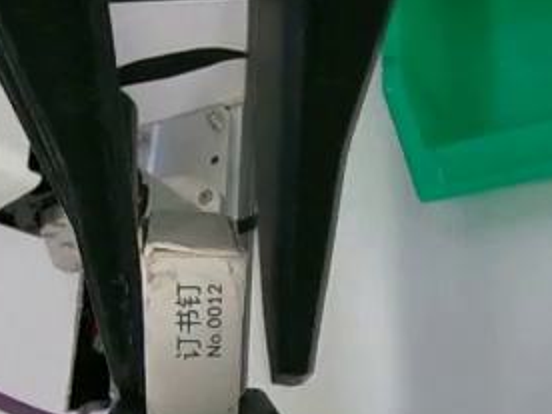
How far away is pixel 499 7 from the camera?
0.484m

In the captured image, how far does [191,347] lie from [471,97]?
1.255 feet

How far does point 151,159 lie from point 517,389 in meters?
0.288

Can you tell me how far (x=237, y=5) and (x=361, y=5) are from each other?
19.12 inches

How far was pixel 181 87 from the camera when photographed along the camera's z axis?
0.567 meters

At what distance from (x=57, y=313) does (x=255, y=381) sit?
171mm

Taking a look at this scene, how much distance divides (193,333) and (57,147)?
0.033 meters

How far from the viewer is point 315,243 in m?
0.119

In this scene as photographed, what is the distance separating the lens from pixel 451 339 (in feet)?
1.373

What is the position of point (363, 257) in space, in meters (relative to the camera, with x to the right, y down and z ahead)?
(0.049, 0.030, 0.460)

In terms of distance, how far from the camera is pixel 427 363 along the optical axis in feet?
1.374

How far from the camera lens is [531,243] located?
420 millimetres

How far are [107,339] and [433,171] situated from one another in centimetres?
32.0

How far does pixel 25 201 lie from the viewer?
371 millimetres

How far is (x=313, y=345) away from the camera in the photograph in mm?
125

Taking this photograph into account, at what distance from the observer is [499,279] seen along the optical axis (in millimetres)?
420

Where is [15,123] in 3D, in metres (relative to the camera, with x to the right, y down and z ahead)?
(-0.119, -0.038, 0.356)

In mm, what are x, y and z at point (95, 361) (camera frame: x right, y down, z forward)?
(-122, 104, 517)
